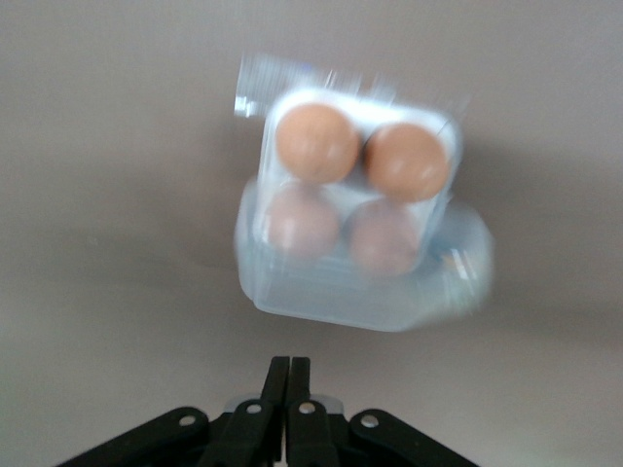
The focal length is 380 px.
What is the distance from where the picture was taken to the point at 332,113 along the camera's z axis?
180mm

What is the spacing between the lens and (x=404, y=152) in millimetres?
179

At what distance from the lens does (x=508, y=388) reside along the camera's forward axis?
0.324 meters

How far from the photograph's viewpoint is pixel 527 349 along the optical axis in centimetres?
30.4

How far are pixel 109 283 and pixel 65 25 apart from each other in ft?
0.544

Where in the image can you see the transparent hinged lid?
(370, 281)

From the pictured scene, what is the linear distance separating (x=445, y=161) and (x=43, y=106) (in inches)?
9.04

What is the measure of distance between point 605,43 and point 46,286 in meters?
0.391

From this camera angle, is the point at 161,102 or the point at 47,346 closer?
the point at 161,102

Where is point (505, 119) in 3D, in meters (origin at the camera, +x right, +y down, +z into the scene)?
(0.114, -0.071, 0.223)

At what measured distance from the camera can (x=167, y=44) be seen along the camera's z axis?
0.206 meters

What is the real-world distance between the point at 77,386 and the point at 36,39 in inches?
10.57

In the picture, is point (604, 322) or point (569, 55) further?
point (604, 322)

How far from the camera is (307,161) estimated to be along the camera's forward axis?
0.594 feet

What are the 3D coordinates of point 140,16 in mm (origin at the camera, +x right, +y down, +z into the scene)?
(-93, -119, 200)

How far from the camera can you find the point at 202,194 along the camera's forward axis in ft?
0.805

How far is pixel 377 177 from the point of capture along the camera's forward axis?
18.8 cm

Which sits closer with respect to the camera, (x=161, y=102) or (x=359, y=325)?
(x=161, y=102)
